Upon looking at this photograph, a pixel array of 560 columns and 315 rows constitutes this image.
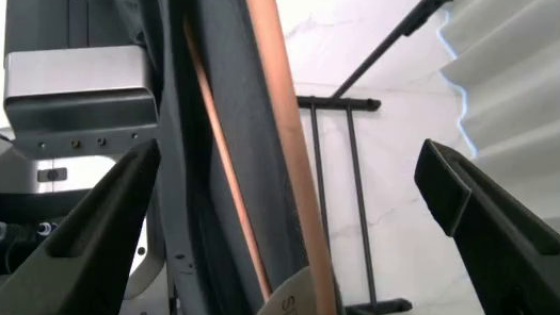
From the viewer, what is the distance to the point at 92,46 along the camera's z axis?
360mm

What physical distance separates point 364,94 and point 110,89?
110.9cm

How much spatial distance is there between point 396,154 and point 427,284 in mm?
461

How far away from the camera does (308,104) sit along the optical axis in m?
1.23

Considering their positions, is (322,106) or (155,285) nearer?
(155,285)

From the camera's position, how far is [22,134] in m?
0.34

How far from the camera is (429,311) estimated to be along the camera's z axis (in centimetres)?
116.7

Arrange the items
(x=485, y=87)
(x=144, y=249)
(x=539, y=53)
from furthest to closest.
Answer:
1. (x=485, y=87)
2. (x=539, y=53)
3. (x=144, y=249)

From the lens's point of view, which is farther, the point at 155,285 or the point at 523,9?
the point at 523,9

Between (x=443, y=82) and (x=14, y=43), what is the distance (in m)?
1.45

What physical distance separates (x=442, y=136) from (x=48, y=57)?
1.33 meters

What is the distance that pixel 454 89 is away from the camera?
56.60 inches

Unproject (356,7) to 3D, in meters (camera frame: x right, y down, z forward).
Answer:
(0.309, -0.610, 1.422)

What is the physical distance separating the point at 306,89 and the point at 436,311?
88.1 cm

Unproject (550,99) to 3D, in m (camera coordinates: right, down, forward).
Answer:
(0.827, -0.178, 1.089)

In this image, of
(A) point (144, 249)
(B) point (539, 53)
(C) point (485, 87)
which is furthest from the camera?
(C) point (485, 87)

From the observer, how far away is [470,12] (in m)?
1.36

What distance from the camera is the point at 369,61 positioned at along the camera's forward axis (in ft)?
3.24

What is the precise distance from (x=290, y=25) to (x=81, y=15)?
1034 mm

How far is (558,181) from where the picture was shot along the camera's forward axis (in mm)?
1080

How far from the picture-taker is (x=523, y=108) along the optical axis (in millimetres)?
1173

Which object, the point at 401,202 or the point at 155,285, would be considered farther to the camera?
the point at 401,202

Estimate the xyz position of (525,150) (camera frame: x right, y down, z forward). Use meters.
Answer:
(0.796, -0.023, 1.156)
